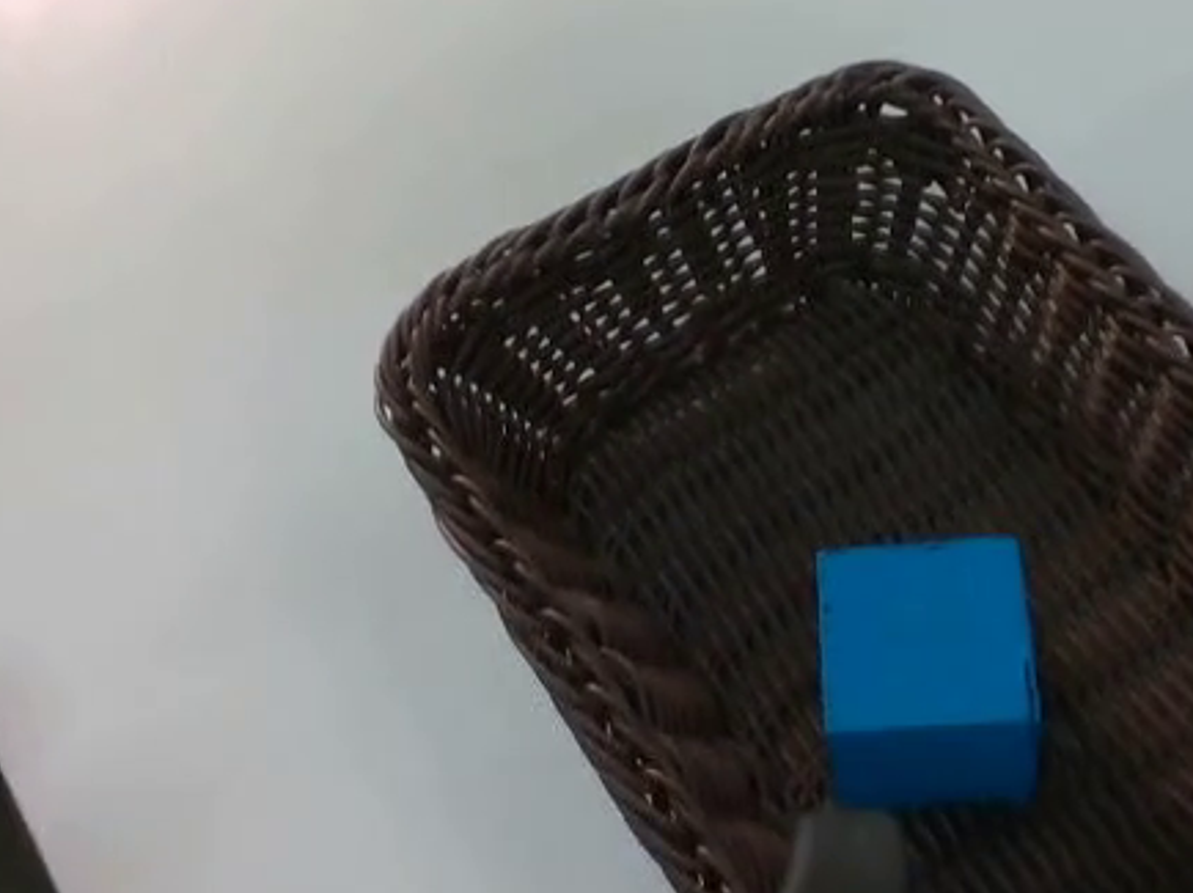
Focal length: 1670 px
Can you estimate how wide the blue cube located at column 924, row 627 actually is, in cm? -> Roughly 4.9 cm
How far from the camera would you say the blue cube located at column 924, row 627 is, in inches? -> Roughly 15.6 in
